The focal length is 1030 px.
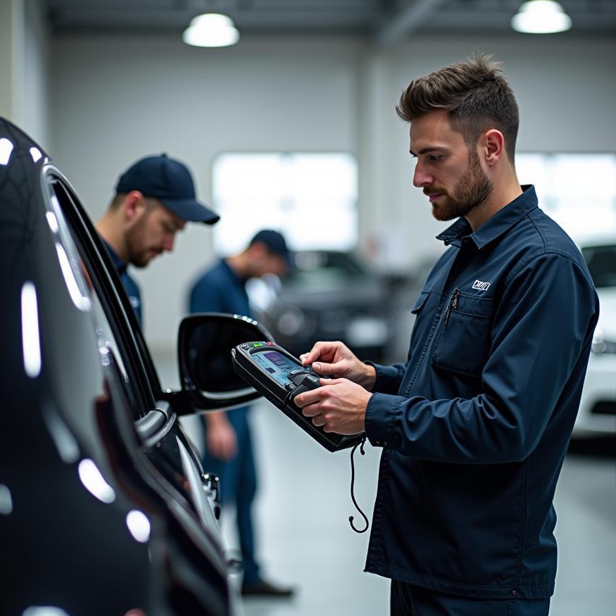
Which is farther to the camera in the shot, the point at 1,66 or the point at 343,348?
the point at 1,66

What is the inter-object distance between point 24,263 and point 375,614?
12.4 feet

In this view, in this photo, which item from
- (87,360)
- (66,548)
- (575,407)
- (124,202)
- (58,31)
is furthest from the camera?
(58,31)

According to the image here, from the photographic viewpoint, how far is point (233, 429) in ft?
16.1

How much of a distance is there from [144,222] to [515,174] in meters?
1.51

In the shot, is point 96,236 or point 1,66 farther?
point 1,66

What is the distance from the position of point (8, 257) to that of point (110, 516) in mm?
361

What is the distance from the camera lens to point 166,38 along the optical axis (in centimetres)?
1810

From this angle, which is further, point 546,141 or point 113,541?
point 546,141

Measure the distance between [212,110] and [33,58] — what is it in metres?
4.17

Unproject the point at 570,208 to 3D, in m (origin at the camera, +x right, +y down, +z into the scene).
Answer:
(4.89, -1.85, 19.08)

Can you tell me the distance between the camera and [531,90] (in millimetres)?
18884

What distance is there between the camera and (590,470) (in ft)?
24.9

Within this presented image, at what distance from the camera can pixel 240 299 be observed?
16.3 ft

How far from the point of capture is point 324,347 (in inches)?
89.2

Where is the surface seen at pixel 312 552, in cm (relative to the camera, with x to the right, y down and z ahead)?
(2, 136, 571)

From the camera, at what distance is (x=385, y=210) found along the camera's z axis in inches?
719

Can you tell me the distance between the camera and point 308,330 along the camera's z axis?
42.2 ft

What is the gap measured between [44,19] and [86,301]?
1620cm

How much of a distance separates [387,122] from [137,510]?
1735 cm

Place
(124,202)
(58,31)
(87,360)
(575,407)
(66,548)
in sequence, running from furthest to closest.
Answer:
1. (58,31)
2. (124,202)
3. (575,407)
4. (87,360)
5. (66,548)

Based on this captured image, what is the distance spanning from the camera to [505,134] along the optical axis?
2.09 m

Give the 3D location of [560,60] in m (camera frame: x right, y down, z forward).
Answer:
(4.65, -4.56, 18.88)
